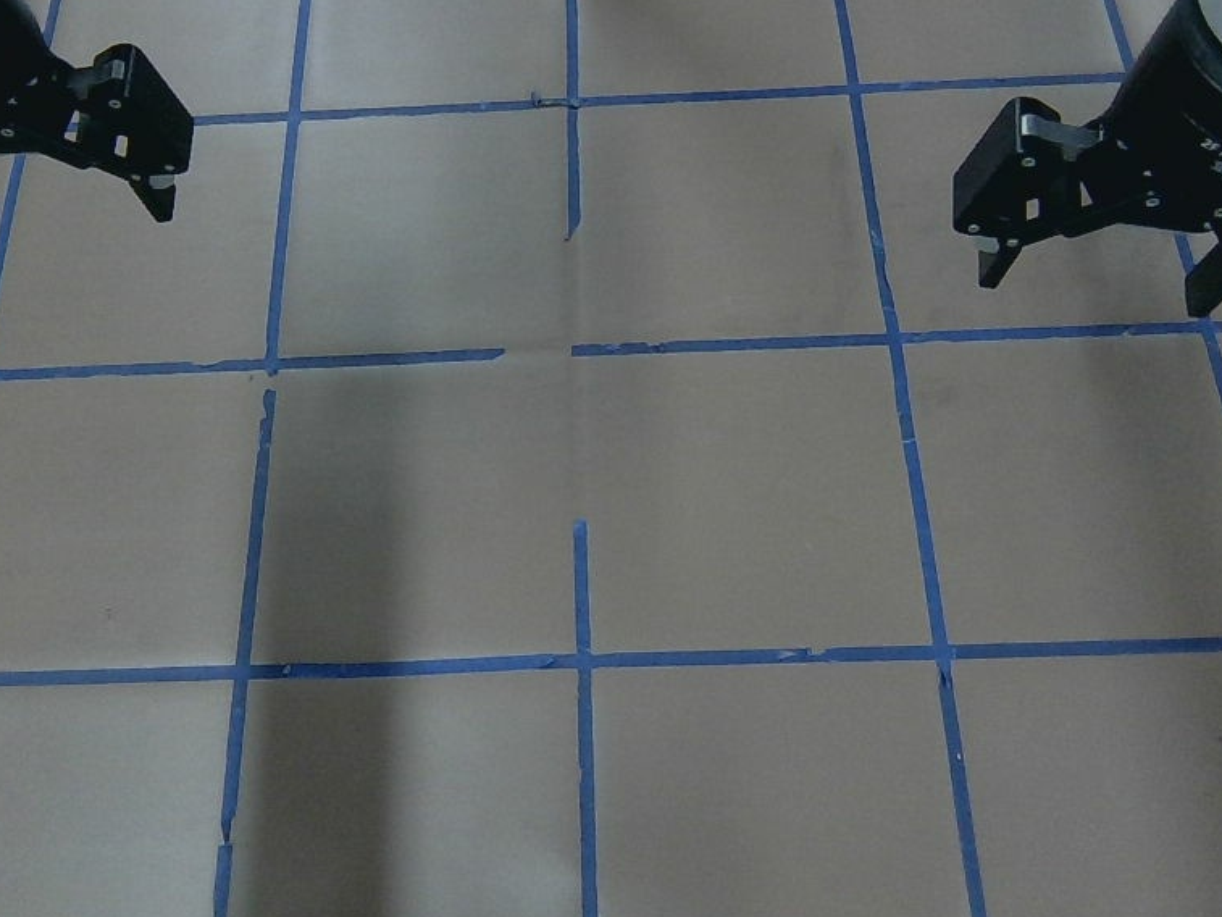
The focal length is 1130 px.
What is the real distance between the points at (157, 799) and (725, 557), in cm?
42.4
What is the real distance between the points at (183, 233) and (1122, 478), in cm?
76.2
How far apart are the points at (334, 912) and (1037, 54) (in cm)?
87.3
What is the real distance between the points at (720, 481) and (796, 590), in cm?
9.5
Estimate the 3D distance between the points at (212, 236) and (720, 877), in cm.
62.9
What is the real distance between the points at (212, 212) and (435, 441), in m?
0.29
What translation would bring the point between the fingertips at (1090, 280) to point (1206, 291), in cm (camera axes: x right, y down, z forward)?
4.1, 0.7, -2.0
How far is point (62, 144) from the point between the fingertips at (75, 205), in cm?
8.3
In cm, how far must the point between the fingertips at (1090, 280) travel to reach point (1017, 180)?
10.3
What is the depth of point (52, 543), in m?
0.84
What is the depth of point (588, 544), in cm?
81.9
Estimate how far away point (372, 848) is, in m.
0.74
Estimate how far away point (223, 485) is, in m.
0.86
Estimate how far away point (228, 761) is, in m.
0.77
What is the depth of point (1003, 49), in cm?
98.3
